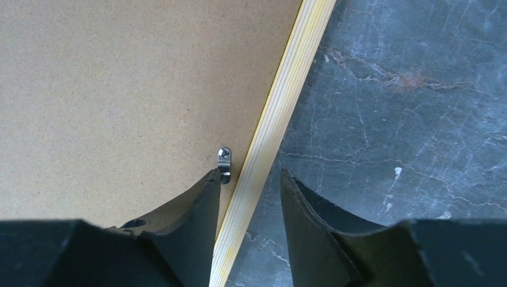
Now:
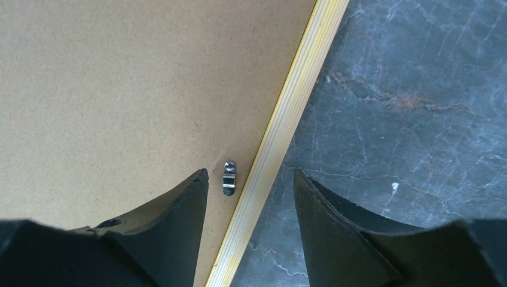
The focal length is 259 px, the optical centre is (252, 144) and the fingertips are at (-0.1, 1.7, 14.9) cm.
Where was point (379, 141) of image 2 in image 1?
[381, 123]
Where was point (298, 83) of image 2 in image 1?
[295, 62]
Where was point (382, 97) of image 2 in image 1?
[383, 77]
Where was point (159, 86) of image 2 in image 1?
[147, 69]
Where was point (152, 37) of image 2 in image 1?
[137, 16]
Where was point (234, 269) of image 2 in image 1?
[231, 261]
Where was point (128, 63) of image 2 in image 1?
[113, 45]
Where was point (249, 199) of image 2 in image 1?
[245, 187]
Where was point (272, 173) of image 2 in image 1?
[268, 160]
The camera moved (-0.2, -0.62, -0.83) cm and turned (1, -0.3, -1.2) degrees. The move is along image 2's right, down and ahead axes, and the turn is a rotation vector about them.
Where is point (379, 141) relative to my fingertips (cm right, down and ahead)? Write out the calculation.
Match in image 1: (381, 123)
Lens distortion: small
With the camera's turn undone = (381, 123) rotated by (-1, 0.3, 1.2) degrees = (383, 130)
Disparity in y = 130 - 141 = -11 px
Pixels from centre = 130 - 144 = -14 px
Depth = (focal length * move down - pixels from centre * move ahead) / disparity = (259 * (-0.62) - (-14) * (-0.83)) / (-11) = (-160.58 - 11.62) / (-11) = -172.2 / (-11) = 15.7 cm
Right of the camera = (x - centre x) * depth / focal length = (379 - 252) * 15.7 / 259 = 7.7 cm
Down from the camera = (y - centre y) * depth / focal length = (141 - 144) * 15.7 / 259 = -0.2 cm
From the fingertips = (right, down, depth) - fingertips = (7.7, -0.2, 15.7) - (-0.1, 1.7, 14.9) = (7.8, -1.9, 0.8) cm
Between the fingers? no
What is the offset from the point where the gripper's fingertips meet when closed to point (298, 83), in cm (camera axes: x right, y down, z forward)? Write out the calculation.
Match in image 1: (295, 62)
Lens distortion: small
With the camera's turn undone = (295, 62) rotated by (-1, 0.3, 1.2) degrees = (298, 68)
Disparity in y = 68 - 83 = -15 px
Pixels from centre = 68 - 144 = -76 px
Depth = (focal length * move down - pixels from centre * move ahead) / disparity = (259 * (-0.62) - (-76) * (-0.83)) / (-15) = (-160.58 - 63.08) / (-15) = -223.66 / (-15) = 14.9 cm
Right of the camera = (x - centre x) * depth / focal length = (298 - 252) * 14.9 / 259 = 2.6 cm
Down from the camera = (y - centre y) * depth / focal length = (83 - 144) * 14.9 / 259 = -3.5 cm
From the fingertips = (right, down, depth) - fingertips = (2.6, -3.5, 14.9) - (-0.1, 1.7, 14.9) = (2.7, -5.2, 0.0) cm
Between the fingers? no
